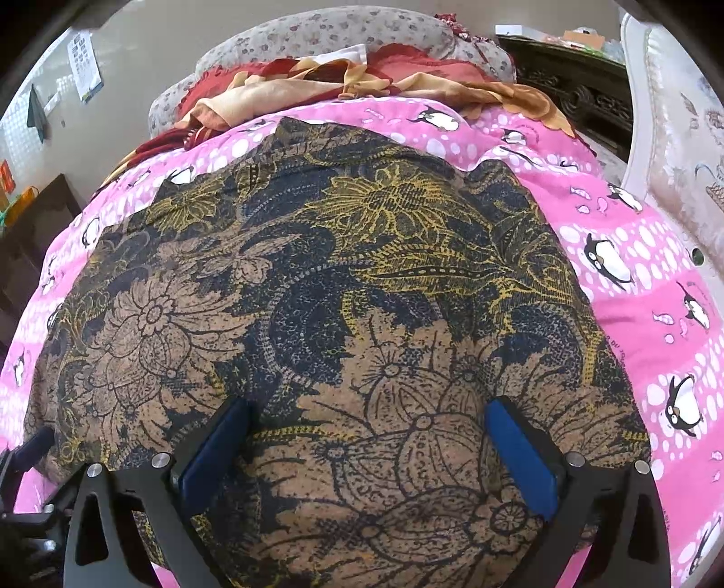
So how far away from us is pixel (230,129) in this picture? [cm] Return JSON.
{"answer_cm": 26.7}
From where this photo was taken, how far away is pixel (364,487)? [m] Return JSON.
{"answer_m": 0.078}
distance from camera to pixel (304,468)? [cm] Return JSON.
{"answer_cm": 8.3}
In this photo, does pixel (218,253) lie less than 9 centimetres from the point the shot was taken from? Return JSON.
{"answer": false}
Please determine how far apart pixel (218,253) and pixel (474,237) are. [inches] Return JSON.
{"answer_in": 6.0}
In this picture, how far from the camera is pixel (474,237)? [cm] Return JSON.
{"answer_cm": 14.5}
